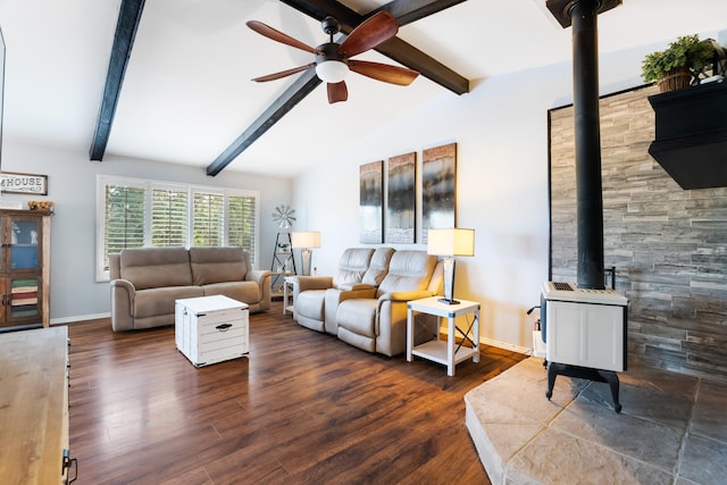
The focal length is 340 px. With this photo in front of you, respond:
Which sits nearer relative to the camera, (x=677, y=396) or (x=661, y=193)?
(x=677, y=396)

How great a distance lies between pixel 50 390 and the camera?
120 cm

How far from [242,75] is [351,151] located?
7.41ft

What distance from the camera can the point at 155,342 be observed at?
12.6 ft

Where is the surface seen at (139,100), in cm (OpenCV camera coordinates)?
(-243, -154, 372)

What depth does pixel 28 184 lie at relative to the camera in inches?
175

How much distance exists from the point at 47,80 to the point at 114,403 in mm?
3039

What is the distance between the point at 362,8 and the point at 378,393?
10.0 ft

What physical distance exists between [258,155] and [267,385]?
13.2 feet

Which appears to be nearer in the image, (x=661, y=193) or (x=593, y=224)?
(x=593, y=224)

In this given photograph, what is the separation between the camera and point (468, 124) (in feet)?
12.9

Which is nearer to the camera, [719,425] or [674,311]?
[719,425]

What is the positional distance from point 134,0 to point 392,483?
340 centimetres

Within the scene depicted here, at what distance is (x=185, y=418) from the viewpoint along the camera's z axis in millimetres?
2229

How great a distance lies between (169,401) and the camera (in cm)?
246

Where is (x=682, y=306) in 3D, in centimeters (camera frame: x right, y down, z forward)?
(246, 49, 265)

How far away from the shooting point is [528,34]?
9.42 feet

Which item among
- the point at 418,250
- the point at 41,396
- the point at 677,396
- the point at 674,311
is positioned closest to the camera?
the point at 41,396

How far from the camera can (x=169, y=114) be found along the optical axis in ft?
13.4

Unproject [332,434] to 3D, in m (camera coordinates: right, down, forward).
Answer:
(-0.19, 1.15, 2.05)

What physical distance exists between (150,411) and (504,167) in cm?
375

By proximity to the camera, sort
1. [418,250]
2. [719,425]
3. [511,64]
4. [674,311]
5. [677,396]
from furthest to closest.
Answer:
1. [418,250]
2. [511,64]
3. [674,311]
4. [677,396]
5. [719,425]

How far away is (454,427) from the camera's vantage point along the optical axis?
213 centimetres
